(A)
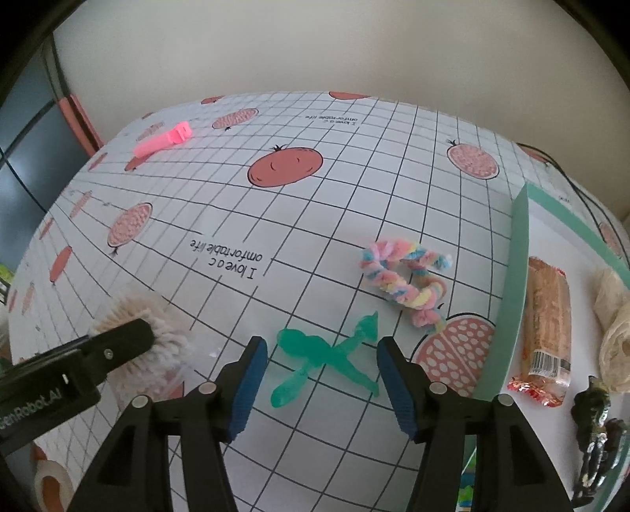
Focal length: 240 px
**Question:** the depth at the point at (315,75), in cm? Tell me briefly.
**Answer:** It's 31.8 centimeters away.

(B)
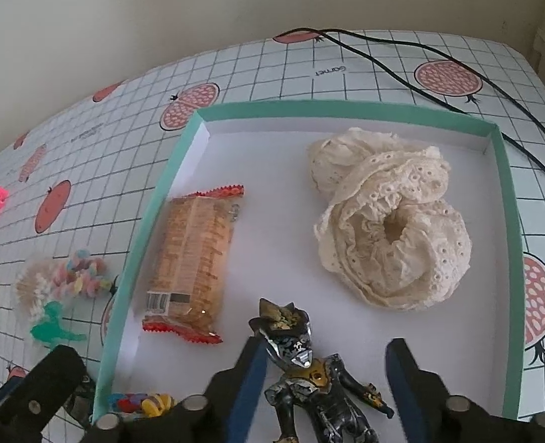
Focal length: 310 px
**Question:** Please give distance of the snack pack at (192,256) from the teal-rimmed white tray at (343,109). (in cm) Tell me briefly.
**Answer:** Looks like 15.2 centimeters.

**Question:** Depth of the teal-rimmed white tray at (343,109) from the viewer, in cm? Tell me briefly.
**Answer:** About 22.1 centimeters from the camera.

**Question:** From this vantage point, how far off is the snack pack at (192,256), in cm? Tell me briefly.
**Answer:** 18.5 centimeters or so.

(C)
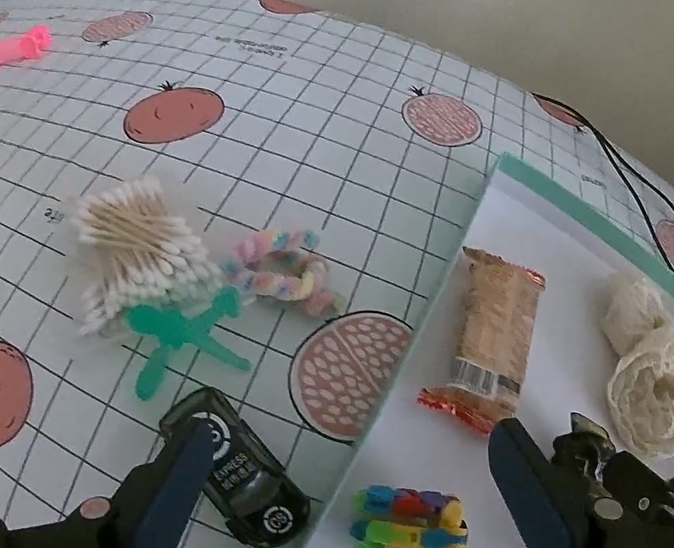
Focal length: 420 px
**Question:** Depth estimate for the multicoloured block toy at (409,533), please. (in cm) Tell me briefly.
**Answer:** Estimated at 13.2 centimeters.

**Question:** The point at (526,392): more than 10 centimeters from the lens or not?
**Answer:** yes

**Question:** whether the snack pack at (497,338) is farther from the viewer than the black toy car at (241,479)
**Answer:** yes

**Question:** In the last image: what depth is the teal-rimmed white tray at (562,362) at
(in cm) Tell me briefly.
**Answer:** The teal-rimmed white tray at (562,362) sits about 21.3 centimeters away.

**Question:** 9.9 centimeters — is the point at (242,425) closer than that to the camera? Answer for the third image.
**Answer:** no

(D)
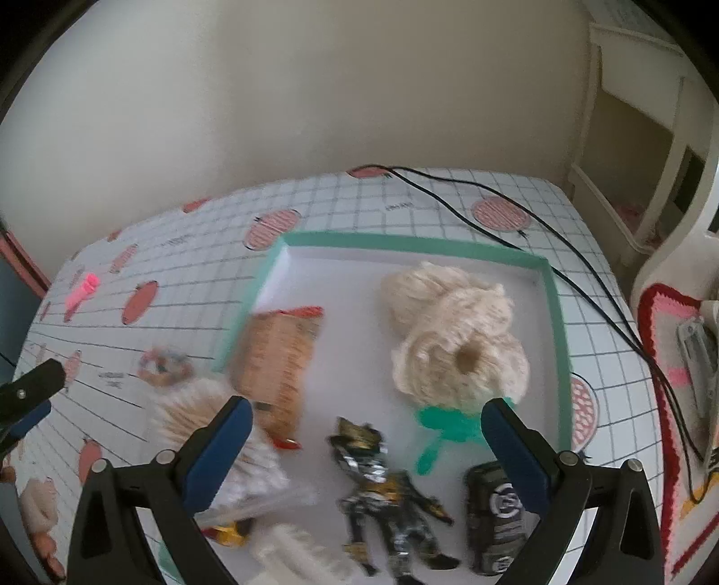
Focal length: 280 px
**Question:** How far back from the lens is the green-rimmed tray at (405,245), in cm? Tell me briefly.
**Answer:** Around 23.0 centimeters.

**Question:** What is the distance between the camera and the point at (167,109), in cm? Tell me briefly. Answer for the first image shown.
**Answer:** Looks like 38.8 centimeters.

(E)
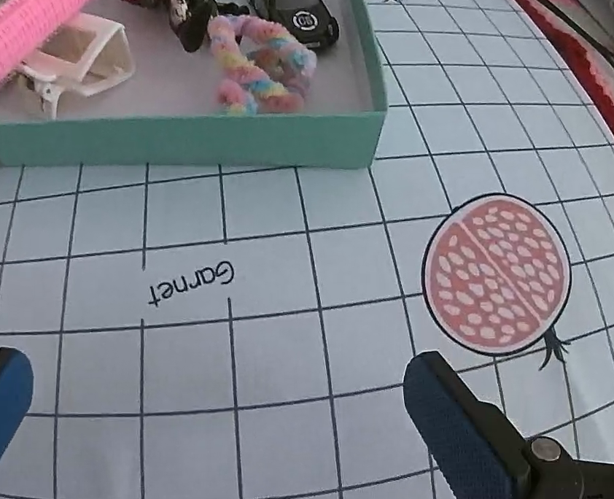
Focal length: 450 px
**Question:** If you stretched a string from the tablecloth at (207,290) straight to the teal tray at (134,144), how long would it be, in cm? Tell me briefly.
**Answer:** Just about 6.3 centimeters.

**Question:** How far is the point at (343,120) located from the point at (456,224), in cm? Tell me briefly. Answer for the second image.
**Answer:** About 12.2 centimeters, straight-line.

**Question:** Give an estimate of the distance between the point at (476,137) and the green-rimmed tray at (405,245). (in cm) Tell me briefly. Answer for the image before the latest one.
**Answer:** Somewhere around 30.8 centimeters.

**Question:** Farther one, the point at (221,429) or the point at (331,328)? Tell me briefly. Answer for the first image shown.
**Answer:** That's the point at (331,328).

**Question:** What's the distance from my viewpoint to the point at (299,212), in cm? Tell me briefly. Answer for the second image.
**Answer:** Maybe 20.7 centimeters.

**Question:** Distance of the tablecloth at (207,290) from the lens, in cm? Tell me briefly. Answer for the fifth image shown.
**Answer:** About 15.0 centimeters.

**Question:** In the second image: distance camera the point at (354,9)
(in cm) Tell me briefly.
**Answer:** Around 35.6 centimeters.

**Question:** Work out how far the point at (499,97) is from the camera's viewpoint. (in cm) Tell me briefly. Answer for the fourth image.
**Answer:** Maybe 30.0 centimeters.

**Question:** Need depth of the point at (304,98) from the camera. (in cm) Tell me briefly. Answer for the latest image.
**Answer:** Depth: 18.8 centimeters.

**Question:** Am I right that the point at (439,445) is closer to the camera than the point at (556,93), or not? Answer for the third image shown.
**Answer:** yes

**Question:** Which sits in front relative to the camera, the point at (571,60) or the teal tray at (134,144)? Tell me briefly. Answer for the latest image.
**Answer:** That would be the teal tray at (134,144).

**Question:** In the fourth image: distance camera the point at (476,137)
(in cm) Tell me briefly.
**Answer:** Around 36.4 centimeters.

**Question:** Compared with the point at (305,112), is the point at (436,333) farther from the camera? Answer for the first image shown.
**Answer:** no

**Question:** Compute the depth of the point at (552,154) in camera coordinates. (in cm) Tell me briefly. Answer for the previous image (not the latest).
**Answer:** About 35.8 centimeters.

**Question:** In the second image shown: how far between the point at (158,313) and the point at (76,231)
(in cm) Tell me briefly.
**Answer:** I get 19.3 centimeters.

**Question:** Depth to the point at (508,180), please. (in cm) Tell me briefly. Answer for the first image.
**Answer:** Somewhere near 21.2 centimeters.

